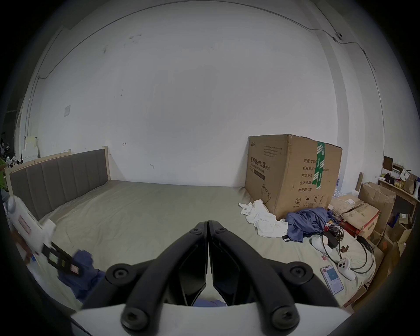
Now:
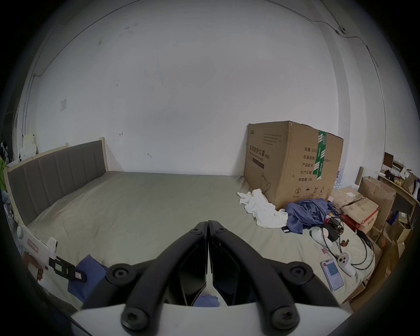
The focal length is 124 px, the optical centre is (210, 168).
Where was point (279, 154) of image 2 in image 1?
[279, 166]
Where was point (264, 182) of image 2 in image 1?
[265, 193]
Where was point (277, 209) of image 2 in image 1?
[277, 219]
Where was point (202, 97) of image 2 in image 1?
[205, 109]
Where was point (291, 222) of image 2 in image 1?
[291, 231]
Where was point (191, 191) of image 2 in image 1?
[193, 202]
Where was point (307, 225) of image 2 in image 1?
[307, 234]
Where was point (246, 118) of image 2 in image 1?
[247, 130]
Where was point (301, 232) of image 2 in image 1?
[301, 240]
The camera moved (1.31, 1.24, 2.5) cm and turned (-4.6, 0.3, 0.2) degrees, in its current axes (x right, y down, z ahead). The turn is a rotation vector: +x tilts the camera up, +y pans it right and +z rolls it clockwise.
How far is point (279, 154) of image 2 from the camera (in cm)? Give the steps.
Match in image 1: (279, 166)
Lens distortion: too large to triangulate
Estimated depth ~ 57.3 cm
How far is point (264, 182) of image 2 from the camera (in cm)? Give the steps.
Match in image 1: (265, 193)
Lens distortion: too large to triangulate
Estimated depth ~ 73.4 cm
